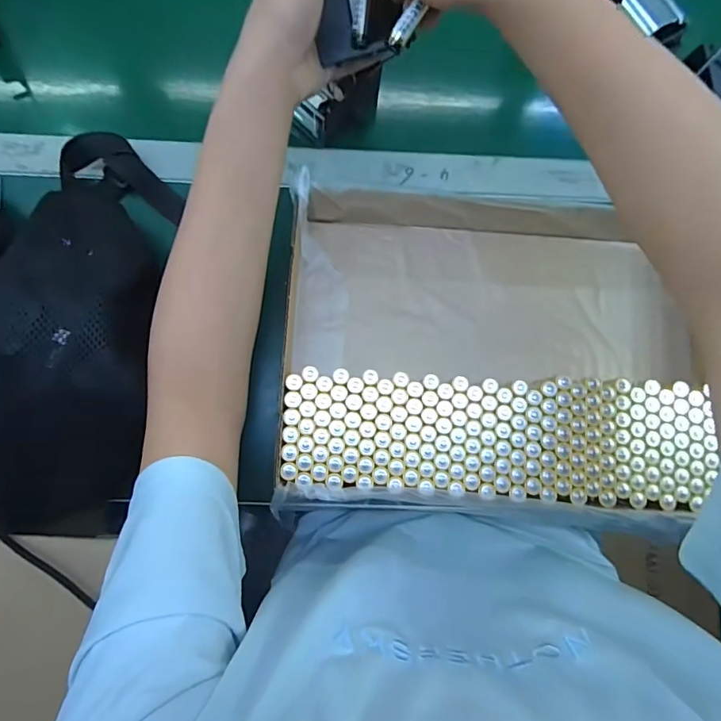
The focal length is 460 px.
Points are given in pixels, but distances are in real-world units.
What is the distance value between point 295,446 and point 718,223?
0.314 m

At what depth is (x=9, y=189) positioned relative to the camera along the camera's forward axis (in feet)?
1.420

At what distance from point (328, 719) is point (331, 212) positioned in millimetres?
369

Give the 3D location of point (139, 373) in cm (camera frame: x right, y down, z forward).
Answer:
(-17.0, 1.0, 34.7)

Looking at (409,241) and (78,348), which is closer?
(78,348)

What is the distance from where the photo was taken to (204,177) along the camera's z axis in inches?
13.22

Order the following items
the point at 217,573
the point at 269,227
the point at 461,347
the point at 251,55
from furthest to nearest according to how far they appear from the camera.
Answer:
the point at 461,347
the point at 269,227
the point at 251,55
the point at 217,573

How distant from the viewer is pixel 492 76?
0.512m

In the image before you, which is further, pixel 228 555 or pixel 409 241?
pixel 409 241

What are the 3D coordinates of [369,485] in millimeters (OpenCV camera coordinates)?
(7, 100, 363)

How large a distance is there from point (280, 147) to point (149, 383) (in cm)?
20.6

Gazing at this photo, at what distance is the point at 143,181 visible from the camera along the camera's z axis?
1.414ft

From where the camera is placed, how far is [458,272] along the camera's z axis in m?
0.440

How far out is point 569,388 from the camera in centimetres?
38.5

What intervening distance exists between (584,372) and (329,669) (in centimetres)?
33.3

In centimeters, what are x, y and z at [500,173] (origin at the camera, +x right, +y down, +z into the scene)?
(13.7, -18.4, 46.5)

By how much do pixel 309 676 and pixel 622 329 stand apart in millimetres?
393

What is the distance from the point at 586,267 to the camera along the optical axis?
44.8 cm

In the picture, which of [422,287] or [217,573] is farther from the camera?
[422,287]

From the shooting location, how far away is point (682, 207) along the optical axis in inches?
11.56

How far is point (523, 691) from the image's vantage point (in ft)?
0.795

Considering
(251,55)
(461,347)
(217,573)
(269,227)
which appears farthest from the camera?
(461,347)

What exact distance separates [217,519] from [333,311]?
0.706 feet
